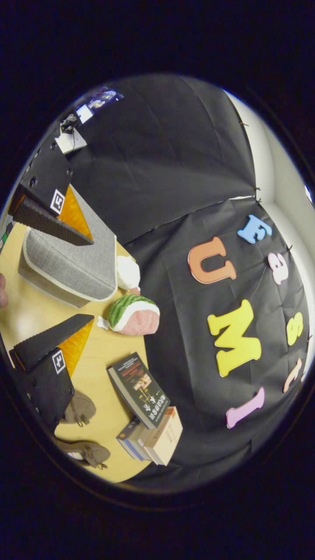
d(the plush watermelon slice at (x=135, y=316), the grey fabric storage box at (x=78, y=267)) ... 30.1 cm
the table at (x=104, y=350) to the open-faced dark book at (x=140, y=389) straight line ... 20.0 cm
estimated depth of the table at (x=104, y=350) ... 41.6 cm
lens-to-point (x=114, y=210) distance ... 89.5 cm
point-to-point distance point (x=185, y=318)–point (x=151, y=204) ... 81.0 cm
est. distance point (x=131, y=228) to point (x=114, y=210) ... 21.7 cm
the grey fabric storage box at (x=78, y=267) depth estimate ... 22.0 cm
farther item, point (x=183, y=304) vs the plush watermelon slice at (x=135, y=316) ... point (x=183, y=304)
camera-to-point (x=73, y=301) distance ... 31.6 cm
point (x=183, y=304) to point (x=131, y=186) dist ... 86.0 cm
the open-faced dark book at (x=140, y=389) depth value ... 38.4 cm
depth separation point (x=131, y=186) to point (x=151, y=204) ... 12.4 cm
